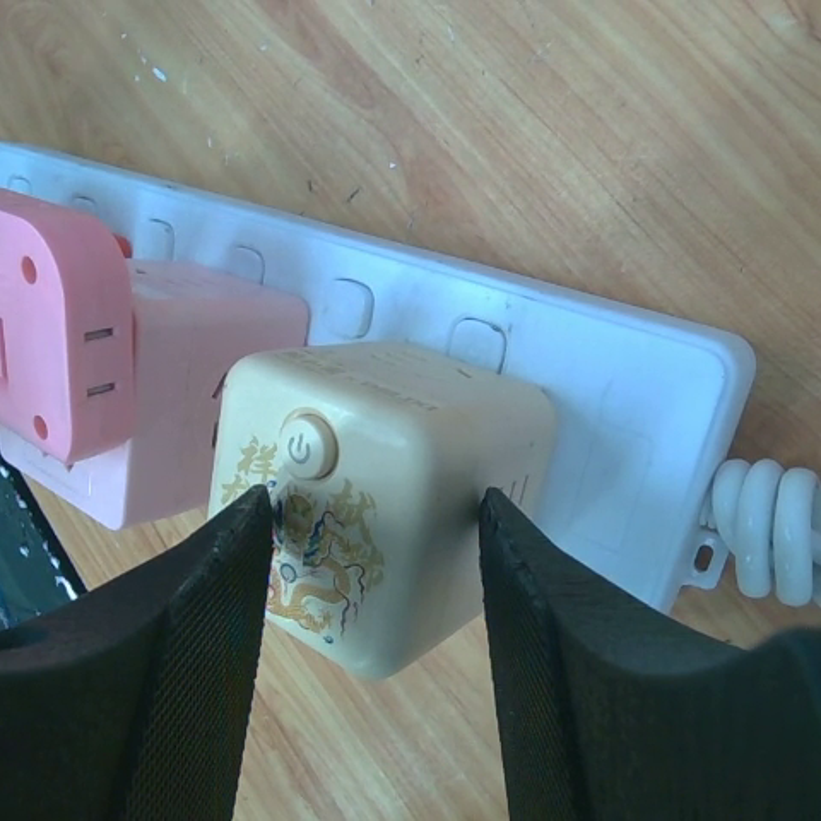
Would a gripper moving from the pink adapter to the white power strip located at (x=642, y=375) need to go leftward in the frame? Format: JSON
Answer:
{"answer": "no"}
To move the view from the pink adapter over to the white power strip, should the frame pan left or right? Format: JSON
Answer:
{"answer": "right"}
